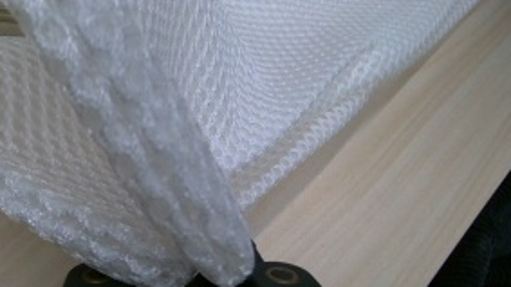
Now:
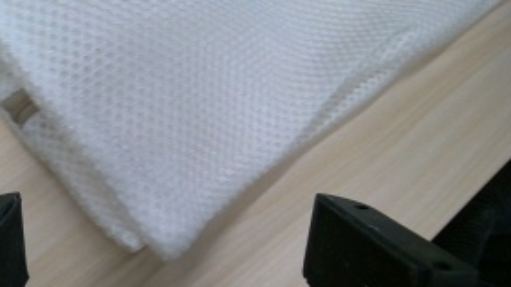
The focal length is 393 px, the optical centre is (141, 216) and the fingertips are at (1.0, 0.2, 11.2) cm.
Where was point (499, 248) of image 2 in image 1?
[496, 271]
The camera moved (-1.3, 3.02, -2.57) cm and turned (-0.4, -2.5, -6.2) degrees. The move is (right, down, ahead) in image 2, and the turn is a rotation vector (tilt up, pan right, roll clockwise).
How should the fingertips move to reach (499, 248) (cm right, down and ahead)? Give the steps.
Match in image 1: (496, 271)
Lens distortion: small
Corrected for the turn = (496, 271) rotated by (0.4, 2.5, 6.2) degrees = (520, 311)
Shift in y = 311 - 248 = 63 px
Pixels from centre = 311 - 216 = 95 px
Depth = (focal length * move down - pixels from centre * move ahead) / shift = (393 * 3.02 - 95 * (-2.57)) / 63 = (1186.86 - (-244.15)) / 63 = 1431.01 / 63 = 22.7 cm
Right of the camera ≈ 20.9 cm
Down from the camera ≈ 1.8 cm
From the fingertips = (right, down, depth) - fingertips = (20.9, 1.8, 22.7) - (1.0, 0.2, 11.2) = (19.9, 1.6, 11.5) cm
Would closing now pinch that exact spot? no
